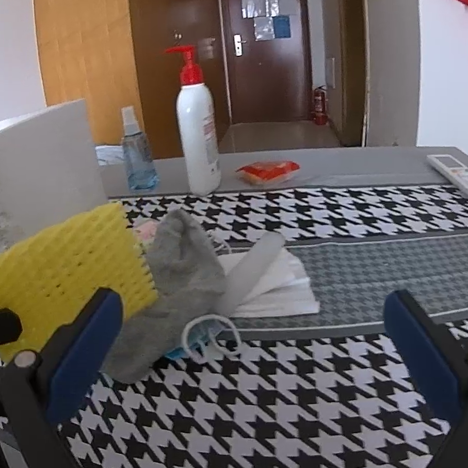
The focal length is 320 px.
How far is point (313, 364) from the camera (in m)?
0.183
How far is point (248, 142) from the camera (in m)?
3.146
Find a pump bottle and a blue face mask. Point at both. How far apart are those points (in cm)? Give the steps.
Pump bottle: at (195, 137), depth ≈ 38.9 cm
Blue face mask: at (199, 338), depth ≈ 20.4 cm
Offset across the image ≈ 17.9 cm
Depth offset = 38.9 - 20.4 = 18.5 cm
Straight-line distance = √(offset across the image² + depth offset²) = √(17.9² + 18.5²) = 25.7 cm
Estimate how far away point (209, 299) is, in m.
0.199
